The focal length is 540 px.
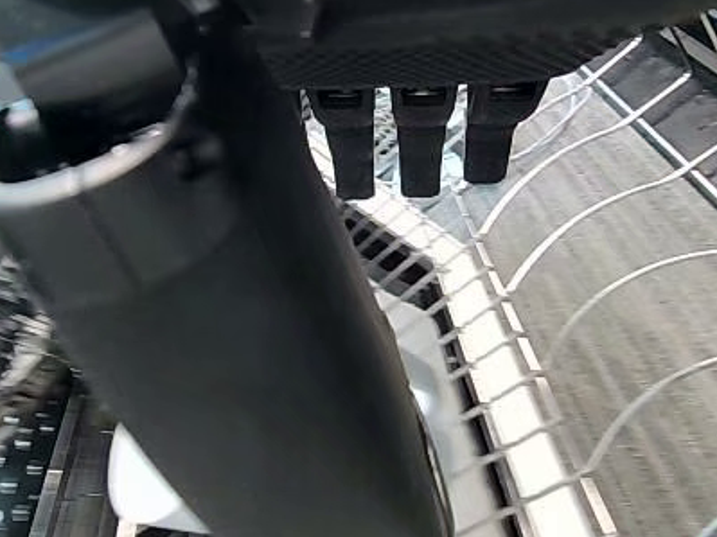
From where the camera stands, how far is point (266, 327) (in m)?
0.060

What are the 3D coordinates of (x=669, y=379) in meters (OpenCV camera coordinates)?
(0.108, 0.039, 0.188)

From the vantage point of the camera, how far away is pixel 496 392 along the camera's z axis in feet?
0.751

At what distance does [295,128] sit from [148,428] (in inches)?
1.51

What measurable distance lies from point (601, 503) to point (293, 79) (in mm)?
180

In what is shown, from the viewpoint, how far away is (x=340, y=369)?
6.9 centimetres

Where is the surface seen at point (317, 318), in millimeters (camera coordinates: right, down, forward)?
(-5, 6, 64)

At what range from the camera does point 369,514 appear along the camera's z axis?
0.080 m

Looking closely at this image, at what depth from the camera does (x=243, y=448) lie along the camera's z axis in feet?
0.219

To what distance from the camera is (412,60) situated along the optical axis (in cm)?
6.5

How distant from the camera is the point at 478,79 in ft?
0.234

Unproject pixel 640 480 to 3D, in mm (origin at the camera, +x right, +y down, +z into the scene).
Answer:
(93, 70, 180)

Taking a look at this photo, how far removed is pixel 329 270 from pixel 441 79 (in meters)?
0.030

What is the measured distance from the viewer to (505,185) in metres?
0.279

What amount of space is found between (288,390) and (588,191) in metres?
0.221

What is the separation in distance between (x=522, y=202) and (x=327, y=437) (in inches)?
8.77

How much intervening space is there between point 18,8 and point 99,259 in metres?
0.024

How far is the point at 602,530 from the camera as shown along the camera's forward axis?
0.181 metres
